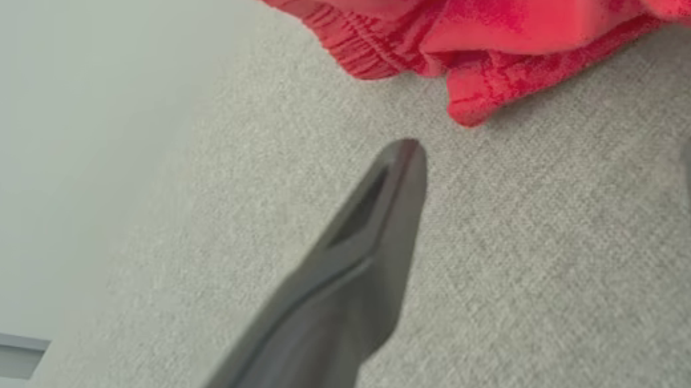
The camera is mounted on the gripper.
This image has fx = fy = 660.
- Euclidean the surface at (x=15, y=12)–the surface at (x=76, y=95) (m): 0.097
- Euclidean the surface at (x=84, y=158)–the surface at (x=315, y=294) (m): 0.735
- the surface at (x=150, y=17) camera distance (m): 0.672
- the surface at (x=76, y=95) range from camera (m): 0.716
- the surface at (x=84, y=233) depth (from camera) (m): 0.825
- further back: the surface at (x=15, y=12) or the surface at (x=315, y=294): surface at (x=15, y=12)
- the surface at (x=84, y=158) depth (from camera) (m): 0.769
